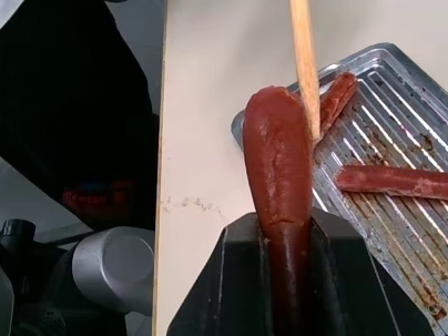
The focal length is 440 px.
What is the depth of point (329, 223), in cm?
8.4
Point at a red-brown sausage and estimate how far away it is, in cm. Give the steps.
Position in the image: (363, 179)
Edge pixels: (414, 196), (417, 170)
Apparent span = √((417 − 414)² + (196 − 170)²) = 26 px
Real span ≈ 1.5 cm
Depth = focal length × real span / apparent span = 440 × 1.5 / 26 = 25.4 cm
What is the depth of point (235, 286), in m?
0.066
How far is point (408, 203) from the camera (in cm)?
26.3
